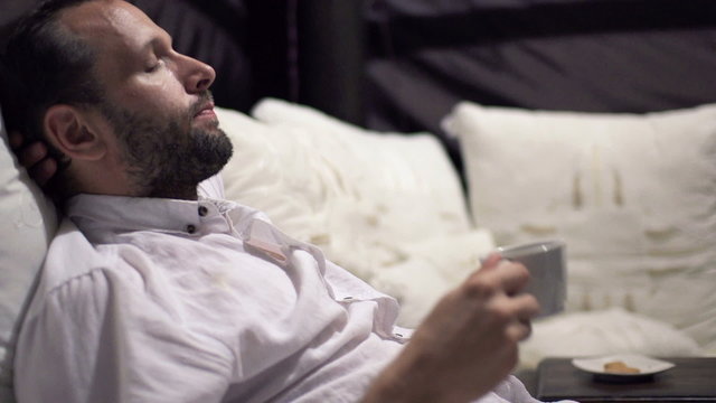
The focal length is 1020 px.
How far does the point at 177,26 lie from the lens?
6.79 ft

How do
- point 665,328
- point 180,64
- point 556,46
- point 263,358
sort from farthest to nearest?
point 556,46 > point 665,328 > point 180,64 > point 263,358

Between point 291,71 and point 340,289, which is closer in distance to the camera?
point 340,289

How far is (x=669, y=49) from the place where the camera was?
9.19 ft

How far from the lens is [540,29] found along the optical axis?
2.90m

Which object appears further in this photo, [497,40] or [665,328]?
[497,40]

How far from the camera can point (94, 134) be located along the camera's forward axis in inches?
49.7

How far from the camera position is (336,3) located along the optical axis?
2850 millimetres

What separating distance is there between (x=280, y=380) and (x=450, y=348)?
33 cm

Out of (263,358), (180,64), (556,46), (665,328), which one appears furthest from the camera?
(556,46)

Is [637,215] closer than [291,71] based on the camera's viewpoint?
Yes

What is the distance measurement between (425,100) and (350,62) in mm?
260

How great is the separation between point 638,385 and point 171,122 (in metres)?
0.84

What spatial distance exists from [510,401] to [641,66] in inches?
67.9

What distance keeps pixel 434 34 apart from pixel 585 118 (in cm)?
59

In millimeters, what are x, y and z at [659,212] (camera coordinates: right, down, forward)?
(709, 25, 2391)

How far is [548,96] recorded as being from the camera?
9.37 feet

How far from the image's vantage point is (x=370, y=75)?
3.01 m

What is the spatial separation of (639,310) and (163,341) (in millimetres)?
1563

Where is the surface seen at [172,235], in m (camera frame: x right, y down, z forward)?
(-0.23, 0.04, 1.25)

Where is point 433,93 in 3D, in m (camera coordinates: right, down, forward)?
(0.22, -0.32, 2.98)

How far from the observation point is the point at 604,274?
2.40 meters

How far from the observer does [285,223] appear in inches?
70.8
